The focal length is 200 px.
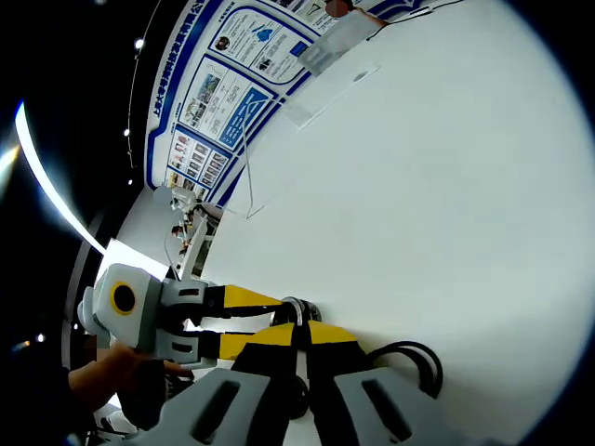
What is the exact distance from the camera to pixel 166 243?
3606 millimetres

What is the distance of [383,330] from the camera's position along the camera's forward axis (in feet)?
0.300

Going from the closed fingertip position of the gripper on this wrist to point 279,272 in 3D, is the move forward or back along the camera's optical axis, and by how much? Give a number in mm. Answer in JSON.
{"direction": "forward", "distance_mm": 82}

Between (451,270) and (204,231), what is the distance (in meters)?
2.146

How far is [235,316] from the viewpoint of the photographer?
145 millimetres

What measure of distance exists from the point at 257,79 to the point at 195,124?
44.81 inches

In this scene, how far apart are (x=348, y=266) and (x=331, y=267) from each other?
0.056ft

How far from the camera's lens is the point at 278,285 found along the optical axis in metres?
0.198

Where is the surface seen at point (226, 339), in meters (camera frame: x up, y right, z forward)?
(-0.078, -0.054, 0.118)

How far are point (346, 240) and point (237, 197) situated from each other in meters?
0.580

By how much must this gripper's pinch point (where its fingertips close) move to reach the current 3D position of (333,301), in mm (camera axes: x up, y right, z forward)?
(12, 18, 6)

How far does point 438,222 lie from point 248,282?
0.784 feet

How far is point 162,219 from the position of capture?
363.9 centimetres

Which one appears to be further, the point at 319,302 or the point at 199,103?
the point at 199,103

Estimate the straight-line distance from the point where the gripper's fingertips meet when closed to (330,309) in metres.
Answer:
0.018

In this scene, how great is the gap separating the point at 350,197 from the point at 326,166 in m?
0.082

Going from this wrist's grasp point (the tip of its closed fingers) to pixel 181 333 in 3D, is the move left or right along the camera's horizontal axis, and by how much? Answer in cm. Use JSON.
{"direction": "left", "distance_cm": 10.3}

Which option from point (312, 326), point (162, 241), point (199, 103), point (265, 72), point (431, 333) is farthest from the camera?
point (162, 241)

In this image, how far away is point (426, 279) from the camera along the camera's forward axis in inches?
3.38

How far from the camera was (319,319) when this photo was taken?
13.0cm

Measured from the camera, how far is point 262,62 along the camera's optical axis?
1.451 meters

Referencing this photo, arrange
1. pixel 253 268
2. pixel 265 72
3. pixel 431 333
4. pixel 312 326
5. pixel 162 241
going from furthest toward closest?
pixel 162 241 → pixel 265 72 → pixel 253 268 → pixel 312 326 → pixel 431 333

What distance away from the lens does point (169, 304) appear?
0.143 meters

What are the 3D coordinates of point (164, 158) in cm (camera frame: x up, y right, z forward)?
(129.1, -245.9, 273.4)

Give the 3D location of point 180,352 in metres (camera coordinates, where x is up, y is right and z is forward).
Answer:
(-0.098, -0.096, 0.113)

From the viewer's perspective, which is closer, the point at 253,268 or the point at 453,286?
the point at 453,286

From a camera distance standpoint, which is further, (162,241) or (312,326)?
(162,241)
